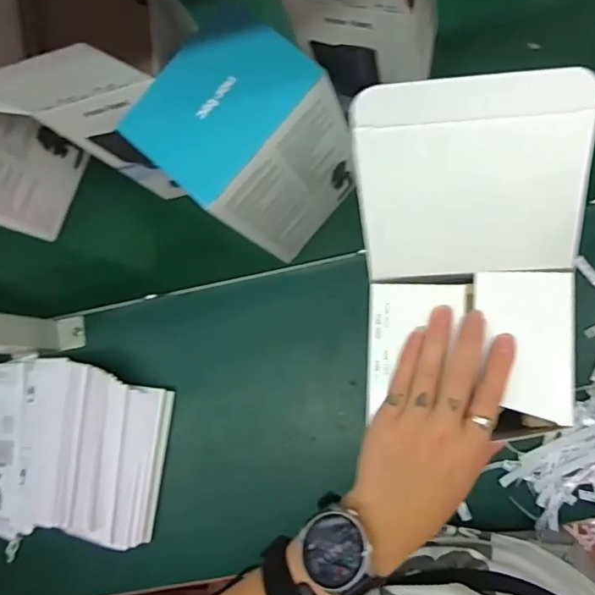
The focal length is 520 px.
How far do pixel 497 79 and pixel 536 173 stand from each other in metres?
0.066

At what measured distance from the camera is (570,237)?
335 mm

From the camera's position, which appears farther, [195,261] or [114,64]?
[195,261]

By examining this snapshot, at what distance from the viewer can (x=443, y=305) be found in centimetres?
36.9

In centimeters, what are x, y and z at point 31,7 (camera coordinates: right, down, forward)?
(-22.4, -25.2, 50.2)

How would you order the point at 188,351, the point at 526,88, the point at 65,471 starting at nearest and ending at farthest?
1. the point at 526,88
2. the point at 65,471
3. the point at 188,351

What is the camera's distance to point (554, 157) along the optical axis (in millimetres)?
308

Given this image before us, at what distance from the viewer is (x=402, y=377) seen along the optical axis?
35.9 cm

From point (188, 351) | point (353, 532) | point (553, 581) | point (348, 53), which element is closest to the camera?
point (353, 532)

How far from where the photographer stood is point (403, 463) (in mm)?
332

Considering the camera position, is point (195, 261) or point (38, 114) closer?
point (38, 114)

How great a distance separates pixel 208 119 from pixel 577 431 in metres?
0.489

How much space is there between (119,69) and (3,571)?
0.598 metres

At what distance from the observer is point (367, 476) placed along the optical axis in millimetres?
343

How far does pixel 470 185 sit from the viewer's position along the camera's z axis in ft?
1.101

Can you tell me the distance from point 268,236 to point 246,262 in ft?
1.332

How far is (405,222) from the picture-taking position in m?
0.359

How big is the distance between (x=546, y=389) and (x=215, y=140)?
12.87 inches

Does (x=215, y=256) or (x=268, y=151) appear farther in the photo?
(x=215, y=256)

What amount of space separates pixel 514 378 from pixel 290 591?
0.207 metres

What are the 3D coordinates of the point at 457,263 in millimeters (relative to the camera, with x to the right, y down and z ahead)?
(120, -25, 369)

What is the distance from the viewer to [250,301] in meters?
0.683

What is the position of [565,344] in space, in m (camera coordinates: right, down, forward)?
(0.193, 0.033, 0.344)
